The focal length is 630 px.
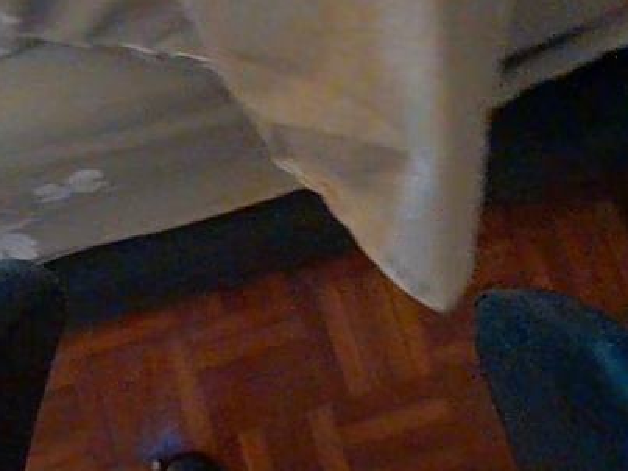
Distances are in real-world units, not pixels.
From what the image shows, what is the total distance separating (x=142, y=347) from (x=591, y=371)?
2.120 ft

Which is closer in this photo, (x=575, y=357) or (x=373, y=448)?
(x=575, y=357)

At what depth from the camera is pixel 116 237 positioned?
463 millimetres

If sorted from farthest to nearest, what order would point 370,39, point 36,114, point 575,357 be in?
point 36,114 → point 370,39 → point 575,357

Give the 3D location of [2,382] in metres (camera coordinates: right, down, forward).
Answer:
(-0.038, 0.018, 0.072)

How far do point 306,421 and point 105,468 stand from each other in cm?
22.4

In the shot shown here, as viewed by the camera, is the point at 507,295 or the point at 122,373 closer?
the point at 507,295

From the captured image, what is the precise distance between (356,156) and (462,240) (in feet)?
0.156

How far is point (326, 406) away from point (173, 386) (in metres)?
0.169

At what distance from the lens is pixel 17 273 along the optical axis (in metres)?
0.086

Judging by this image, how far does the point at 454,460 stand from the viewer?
696 mm

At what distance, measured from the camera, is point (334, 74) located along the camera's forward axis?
0.701ft

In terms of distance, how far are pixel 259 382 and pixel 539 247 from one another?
0.371 m

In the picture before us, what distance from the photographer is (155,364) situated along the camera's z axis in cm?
67.1

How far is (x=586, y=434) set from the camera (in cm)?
7.6

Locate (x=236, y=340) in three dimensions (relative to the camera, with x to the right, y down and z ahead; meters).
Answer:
(-0.087, 0.117, 0.688)

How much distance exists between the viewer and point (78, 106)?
31.2 cm

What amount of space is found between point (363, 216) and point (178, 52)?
106 mm

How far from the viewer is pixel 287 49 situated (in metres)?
0.211

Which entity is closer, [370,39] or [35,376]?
[35,376]

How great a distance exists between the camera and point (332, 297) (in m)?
0.709

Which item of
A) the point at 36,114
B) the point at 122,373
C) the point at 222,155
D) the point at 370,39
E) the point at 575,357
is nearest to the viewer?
the point at 575,357

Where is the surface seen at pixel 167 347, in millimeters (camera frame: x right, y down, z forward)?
(-162, 123, 676)
